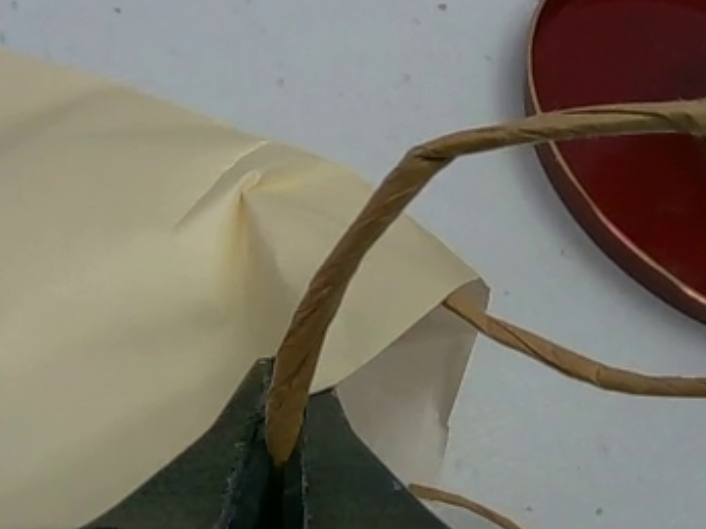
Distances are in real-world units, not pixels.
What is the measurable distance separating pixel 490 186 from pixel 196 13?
0.198 m

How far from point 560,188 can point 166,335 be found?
24.9 cm

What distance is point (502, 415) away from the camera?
0.373 meters

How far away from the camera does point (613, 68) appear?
0.502 meters

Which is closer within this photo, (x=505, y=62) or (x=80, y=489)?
(x=80, y=489)

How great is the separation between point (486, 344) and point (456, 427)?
0.047m

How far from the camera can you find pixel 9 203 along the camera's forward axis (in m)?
0.300

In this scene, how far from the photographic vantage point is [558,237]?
0.432 m

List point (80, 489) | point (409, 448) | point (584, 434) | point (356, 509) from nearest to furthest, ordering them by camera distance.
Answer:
1. point (356, 509)
2. point (80, 489)
3. point (409, 448)
4. point (584, 434)

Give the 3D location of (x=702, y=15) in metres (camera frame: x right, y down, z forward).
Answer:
(0.244, -0.174, 0.549)

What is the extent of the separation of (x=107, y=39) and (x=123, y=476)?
0.867 feet

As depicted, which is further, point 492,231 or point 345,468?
point 492,231

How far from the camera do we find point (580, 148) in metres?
0.457

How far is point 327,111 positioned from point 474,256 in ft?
0.379

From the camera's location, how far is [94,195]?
302mm

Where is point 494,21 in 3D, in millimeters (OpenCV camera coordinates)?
(91, -156, 507)

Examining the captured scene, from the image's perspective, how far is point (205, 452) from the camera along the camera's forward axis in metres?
0.099

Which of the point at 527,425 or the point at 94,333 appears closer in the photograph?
the point at 94,333

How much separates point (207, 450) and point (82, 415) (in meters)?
0.191

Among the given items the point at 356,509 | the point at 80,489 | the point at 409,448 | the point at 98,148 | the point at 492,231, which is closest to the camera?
the point at 356,509

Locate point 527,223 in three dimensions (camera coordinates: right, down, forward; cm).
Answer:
(9.4, -2.2, 43.2)

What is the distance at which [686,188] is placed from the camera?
0.462m

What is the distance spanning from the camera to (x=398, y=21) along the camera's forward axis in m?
0.489
